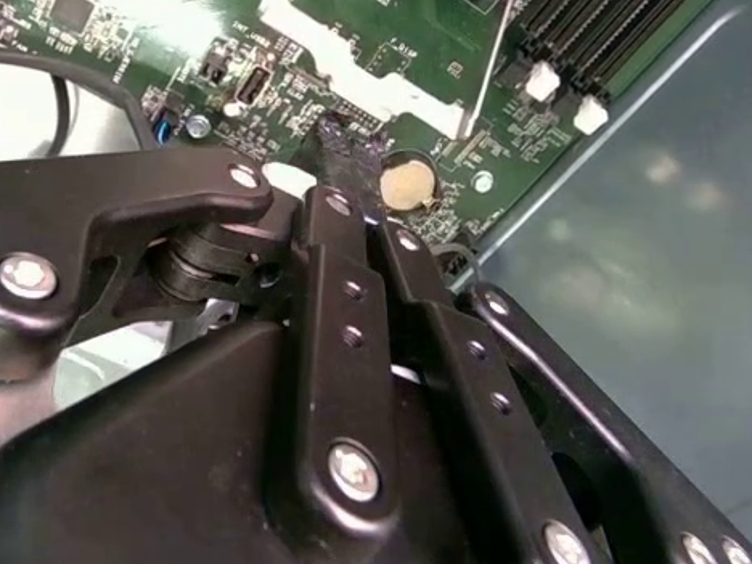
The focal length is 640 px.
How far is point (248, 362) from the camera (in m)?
0.08
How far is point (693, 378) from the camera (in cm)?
14.4
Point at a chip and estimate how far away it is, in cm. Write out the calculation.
Pixel: (71, 10)
Edge pixels: (53, 2), (89, 20)
Apparent size = sqrt((89 - 53)**2 + (20 - 2)**2) = 40 px
Actual size ~ 1.2 cm
Depth = focal length * actual size / apparent size = 640 * 1.2 / 40 = 19.2 cm
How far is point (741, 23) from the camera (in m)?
0.18
